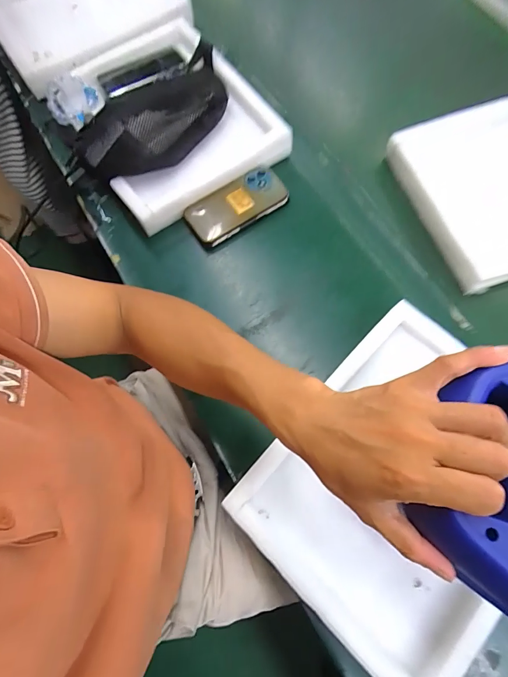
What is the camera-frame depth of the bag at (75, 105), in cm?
59.8
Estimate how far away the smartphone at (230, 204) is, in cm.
53.5
